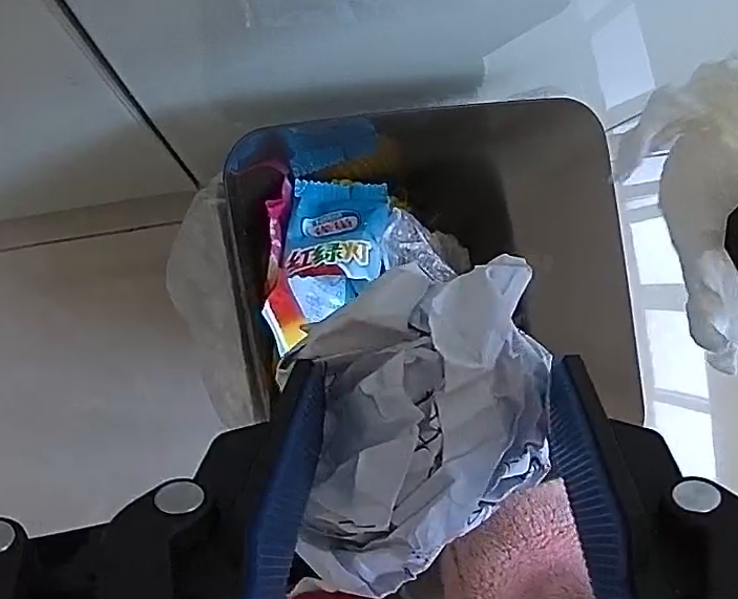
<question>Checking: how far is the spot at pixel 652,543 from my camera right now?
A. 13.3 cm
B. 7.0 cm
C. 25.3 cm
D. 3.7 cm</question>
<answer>B</answer>
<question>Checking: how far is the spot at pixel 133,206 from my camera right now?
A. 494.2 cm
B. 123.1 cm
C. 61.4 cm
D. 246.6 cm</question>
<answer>C</answer>
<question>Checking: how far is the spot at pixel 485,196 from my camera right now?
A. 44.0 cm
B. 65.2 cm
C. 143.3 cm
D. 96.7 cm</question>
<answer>A</answer>
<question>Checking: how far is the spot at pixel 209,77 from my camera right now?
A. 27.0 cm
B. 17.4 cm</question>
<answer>A</answer>
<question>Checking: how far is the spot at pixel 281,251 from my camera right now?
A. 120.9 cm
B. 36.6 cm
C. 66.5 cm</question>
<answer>B</answer>
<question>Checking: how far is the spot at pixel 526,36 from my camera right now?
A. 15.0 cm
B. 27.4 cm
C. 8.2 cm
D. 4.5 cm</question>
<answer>B</answer>
